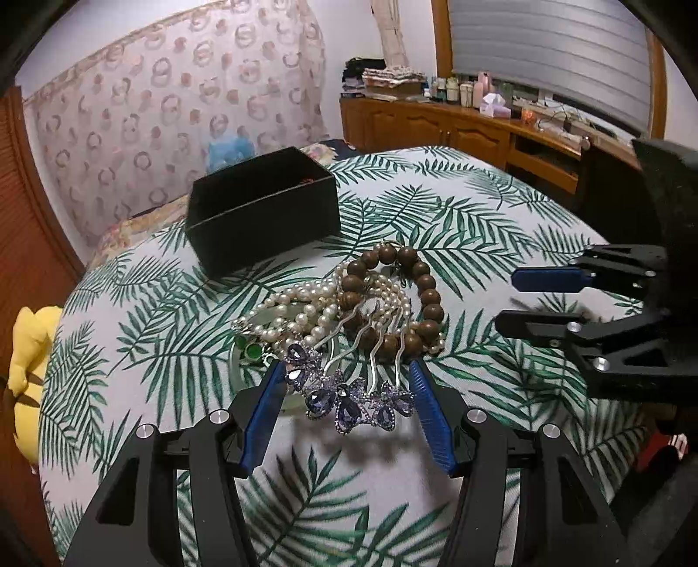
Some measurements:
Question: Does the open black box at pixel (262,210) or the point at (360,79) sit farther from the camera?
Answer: point at (360,79)

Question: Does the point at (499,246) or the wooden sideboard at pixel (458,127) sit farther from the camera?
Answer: wooden sideboard at pixel (458,127)

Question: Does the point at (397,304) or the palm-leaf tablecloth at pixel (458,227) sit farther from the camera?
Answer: palm-leaf tablecloth at pixel (458,227)

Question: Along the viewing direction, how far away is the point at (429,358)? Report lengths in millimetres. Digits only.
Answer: 153

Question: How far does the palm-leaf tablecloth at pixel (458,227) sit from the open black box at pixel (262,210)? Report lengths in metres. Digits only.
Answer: 0.178

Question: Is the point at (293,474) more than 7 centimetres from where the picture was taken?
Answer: yes

